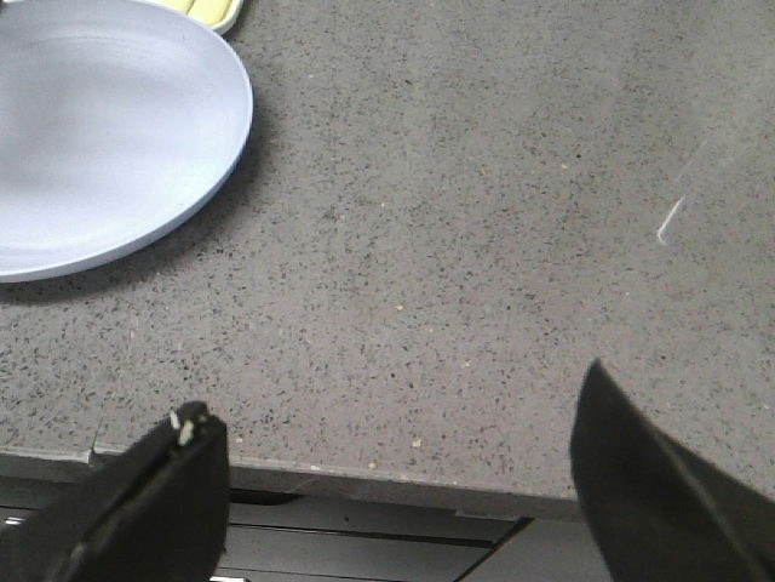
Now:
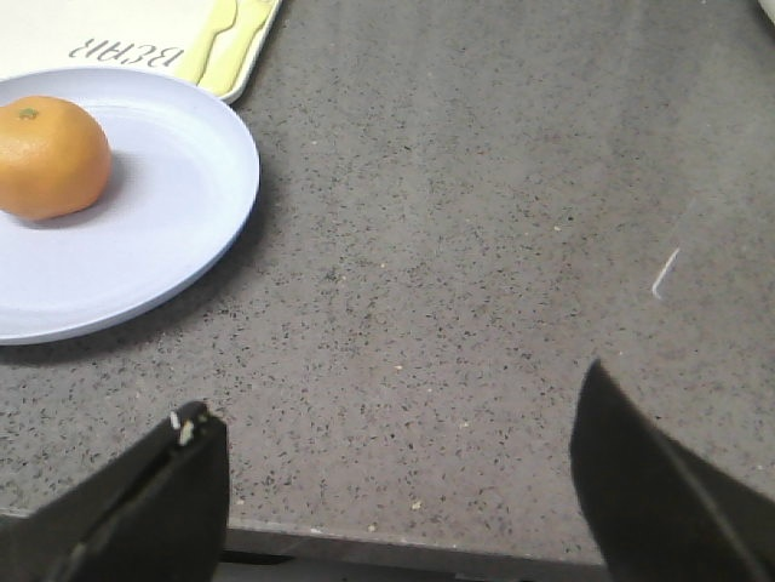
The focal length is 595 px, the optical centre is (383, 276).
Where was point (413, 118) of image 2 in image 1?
[415, 50]
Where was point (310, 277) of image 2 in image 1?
[308, 216]
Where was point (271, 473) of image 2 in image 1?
[270, 411]
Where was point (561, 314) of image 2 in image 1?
[566, 254]
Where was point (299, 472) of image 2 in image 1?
[298, 410]
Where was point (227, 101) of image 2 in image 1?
[219, 31]
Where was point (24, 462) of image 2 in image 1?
[18, 401]
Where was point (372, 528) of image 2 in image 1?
[372, 465]
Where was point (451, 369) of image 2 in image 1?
[452, 309]
